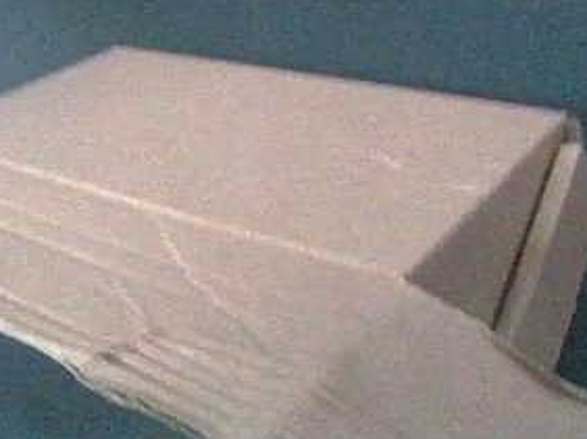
Which has the lower depth value, point column 356, row 252 or point column 527, row 217?
[1] point column 527, row 217
[2] point column 356, row 252
2
What is the distance between point column 519, row 63 and point column 230, row 109, measured point to point?
[1] 109 mm
[2] 227 mm
1
How far off is point column 536, row 157 from whoever took this picture?
[1] 202 mm
[2] 567 mm
[3] 339 mm
[4] 949 mm
1
the depth at point column 230, row 109?
[1] 243 mm
[2] 2488 mm
[3] 528 mm
[4] 1146 mm
1
Which is nearer in depth, point column 519, row 63 or point column 511, row 144?
[1] point column 511, row 144
[2] point column 519, row 63
1
Quick check: how far is point column 527, row 217 from point column 536, row 157? A rough figure will do.
16 mm
